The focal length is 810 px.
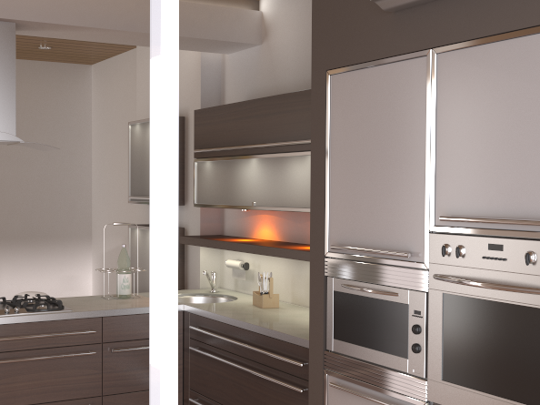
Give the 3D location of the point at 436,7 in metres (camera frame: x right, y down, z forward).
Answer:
(0.57, -0.66, 2.83)

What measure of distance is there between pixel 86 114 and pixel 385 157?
15.8ft

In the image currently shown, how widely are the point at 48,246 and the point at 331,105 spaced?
4.51 m

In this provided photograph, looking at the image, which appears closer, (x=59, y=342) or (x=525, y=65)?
(x=525, y=65)

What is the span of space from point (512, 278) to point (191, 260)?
308 centimetres

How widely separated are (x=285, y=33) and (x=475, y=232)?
2.34m

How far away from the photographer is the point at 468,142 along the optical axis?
8.91 ft

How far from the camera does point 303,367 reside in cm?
356

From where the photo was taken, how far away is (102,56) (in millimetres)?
6909

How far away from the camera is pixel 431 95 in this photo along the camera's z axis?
2.86 metres

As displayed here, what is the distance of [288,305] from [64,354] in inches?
50.4

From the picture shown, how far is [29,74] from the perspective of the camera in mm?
7040

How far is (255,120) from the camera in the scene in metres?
4.35

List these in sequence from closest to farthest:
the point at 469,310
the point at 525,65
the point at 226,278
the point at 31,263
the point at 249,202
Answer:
the point at 525,65 < the point at 469,310 < the point at 249,202 < the point at 226,278 < the point at 31,263

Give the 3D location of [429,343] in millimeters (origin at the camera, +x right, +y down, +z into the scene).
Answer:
(551, 490, 2849)

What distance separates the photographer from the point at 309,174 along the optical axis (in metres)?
3.95

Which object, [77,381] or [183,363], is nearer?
[77,381]

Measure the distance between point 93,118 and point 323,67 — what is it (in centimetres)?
438

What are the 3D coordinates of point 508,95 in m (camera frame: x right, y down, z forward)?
(0.74, -0.33, 2.58)

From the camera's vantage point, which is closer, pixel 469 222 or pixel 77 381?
pixel 469 222

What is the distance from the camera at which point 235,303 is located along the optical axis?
182 inches

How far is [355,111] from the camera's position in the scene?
10.5ft

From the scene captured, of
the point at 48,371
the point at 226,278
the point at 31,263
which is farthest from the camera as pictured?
the point at 31,263
